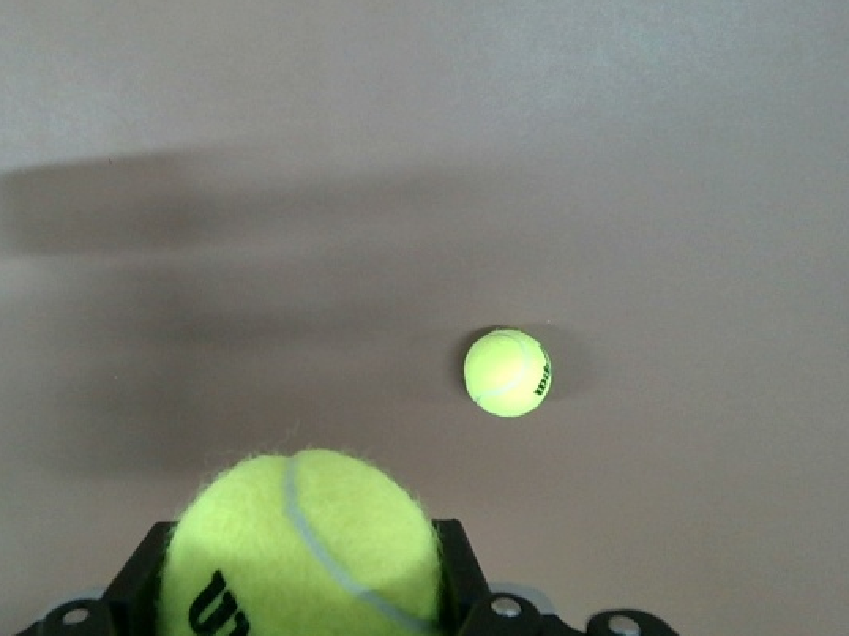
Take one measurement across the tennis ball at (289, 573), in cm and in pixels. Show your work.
Real span: about 5.7 cm
Opposite edges: (161, 573), (439, 573)
Apparent span = 439 - 161 = 278 px
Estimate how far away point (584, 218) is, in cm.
46.3
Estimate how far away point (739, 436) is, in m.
0.49
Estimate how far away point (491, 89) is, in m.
0.45
